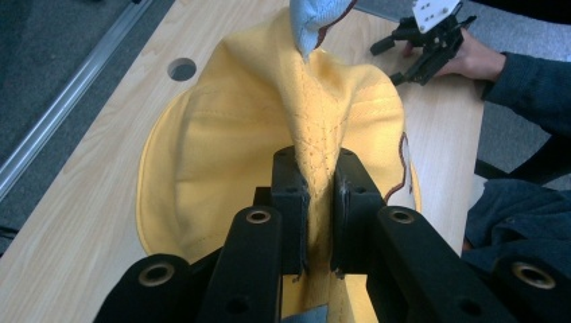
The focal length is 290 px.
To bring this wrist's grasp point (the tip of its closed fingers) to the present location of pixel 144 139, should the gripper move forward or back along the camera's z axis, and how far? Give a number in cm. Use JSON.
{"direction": "forward", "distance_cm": 35.2}

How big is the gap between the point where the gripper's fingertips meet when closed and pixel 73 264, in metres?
0.437

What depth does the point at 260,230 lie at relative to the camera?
6.8 cm

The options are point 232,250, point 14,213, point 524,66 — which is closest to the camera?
point 232,250

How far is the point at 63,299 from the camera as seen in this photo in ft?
1.258

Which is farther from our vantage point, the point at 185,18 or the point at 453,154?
the point at 185,18

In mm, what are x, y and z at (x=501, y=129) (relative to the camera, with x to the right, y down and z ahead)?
(872, -125, 1159)

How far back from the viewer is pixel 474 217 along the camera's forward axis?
48.2 centimetres

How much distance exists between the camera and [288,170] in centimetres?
9.3

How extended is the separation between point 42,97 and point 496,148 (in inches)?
71.63

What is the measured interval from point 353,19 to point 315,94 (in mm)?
547

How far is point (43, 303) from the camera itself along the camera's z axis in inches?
15.00

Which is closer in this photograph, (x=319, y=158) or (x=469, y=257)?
(x=319, y=158)

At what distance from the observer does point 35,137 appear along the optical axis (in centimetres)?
110.1

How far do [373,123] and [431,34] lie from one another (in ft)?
1.207

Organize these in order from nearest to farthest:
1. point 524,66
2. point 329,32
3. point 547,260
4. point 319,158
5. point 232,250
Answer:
point 232,250 < point 319,158 < point 547,260 < point 524,66 < point 329,32

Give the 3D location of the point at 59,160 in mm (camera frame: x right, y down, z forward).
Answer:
(-839, -1, 1082)

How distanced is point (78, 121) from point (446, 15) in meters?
1.271

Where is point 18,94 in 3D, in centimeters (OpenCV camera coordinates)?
(-107.4, -26.8, 116.9)

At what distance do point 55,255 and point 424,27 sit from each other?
0.603 meters

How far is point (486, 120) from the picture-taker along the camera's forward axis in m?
1.172

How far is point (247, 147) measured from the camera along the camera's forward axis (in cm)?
15.0

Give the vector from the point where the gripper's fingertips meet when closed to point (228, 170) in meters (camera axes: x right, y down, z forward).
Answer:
(-0.040, -0.002, 0.041)

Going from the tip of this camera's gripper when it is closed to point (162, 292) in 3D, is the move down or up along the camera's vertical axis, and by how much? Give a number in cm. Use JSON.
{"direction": "down", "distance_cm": 1.7}

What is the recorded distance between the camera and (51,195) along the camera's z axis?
1.410 feet

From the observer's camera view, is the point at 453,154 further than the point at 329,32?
No

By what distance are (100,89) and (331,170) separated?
137.5 cm
